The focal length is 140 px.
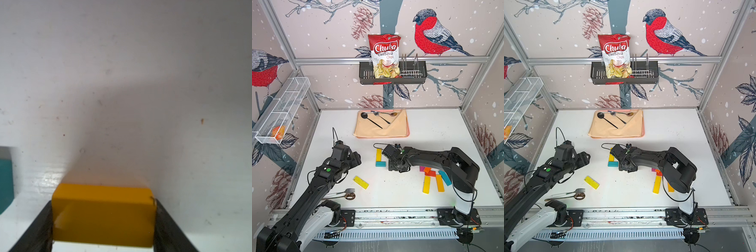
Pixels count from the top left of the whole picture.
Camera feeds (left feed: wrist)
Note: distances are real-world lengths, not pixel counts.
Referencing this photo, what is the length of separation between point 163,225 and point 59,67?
0.310ft

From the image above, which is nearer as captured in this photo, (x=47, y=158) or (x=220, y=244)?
(x=47, y=158)

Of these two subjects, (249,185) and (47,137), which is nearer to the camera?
(47,137)

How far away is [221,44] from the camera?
88 mm

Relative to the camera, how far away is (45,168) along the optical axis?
0.086 metres

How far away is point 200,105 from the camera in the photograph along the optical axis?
0.303ft

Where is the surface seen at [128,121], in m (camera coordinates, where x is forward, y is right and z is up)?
(0.088, 0.000, 0.003)

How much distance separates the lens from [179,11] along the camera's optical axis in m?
0.082

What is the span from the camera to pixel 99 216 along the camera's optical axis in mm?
79

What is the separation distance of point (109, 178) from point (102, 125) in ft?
0.108

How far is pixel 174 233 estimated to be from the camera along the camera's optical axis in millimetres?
70

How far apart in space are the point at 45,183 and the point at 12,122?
0.042 m

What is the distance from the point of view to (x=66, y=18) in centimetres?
7.3

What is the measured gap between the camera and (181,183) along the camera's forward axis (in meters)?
0.101

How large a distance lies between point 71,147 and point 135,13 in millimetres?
79

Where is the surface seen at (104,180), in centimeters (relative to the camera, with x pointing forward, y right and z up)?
(9.3, -1.5, -3.3)

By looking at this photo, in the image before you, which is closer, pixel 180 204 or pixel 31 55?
pixel 31 55

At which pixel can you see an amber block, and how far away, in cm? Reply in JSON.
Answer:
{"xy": [103, 214], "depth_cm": 7.9}
